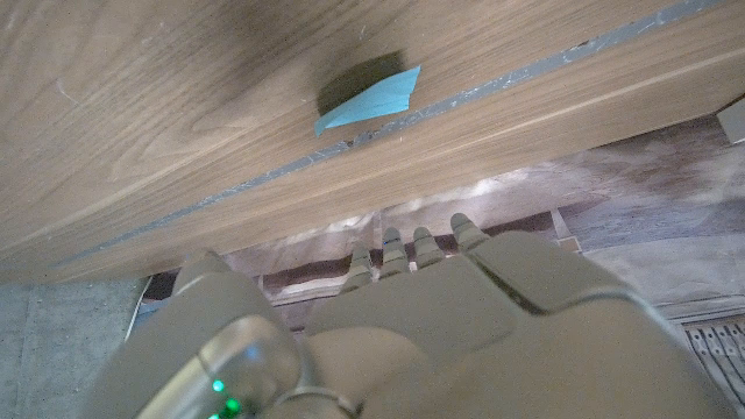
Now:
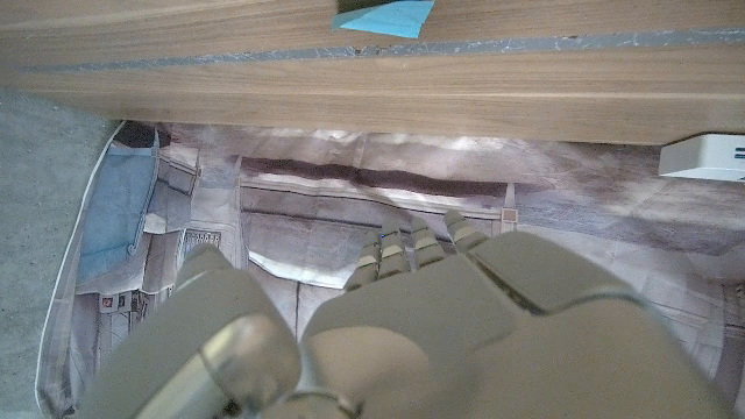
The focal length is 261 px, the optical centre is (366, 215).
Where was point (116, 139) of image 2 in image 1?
[146, 296]
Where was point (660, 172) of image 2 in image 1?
[733, 139]
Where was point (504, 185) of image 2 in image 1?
[547, 214]
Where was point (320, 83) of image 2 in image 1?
[321, 183]
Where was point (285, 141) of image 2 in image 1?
[302, 246]
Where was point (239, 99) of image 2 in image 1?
[248, 224]
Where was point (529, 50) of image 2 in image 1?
[534, 75]
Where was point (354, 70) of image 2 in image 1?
[351, 160]
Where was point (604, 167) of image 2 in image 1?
[657, 157]
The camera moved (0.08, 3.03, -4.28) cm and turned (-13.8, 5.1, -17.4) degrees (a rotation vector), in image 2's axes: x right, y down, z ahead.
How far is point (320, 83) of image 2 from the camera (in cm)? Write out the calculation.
In image 1: (321, 183)
Lens distortion: small, but non-square pixels can throw off triangulation
Estimated depth: about 37.1 cm
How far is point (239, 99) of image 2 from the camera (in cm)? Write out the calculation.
In image 1: (248, 224)
Lens distortion: small, but non-square pixels can throw off triangulation
Estimated depth: about 47.2 cm
